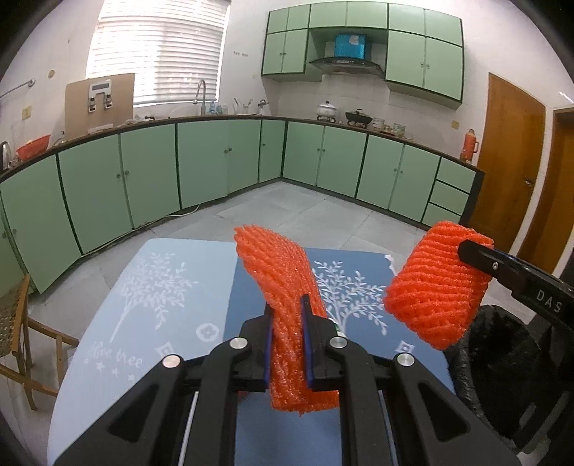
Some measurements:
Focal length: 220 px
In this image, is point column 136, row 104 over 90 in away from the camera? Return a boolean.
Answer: false
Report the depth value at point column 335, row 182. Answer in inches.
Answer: Approximately 85.1 in.
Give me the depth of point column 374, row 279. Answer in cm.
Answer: About 39.7 cm.
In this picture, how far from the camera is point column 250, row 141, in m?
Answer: 1.850 m.
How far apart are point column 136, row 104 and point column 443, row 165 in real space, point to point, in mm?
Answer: They're about 2648 mm apart.
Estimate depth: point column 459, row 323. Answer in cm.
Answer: Depth: 10.5 cm.
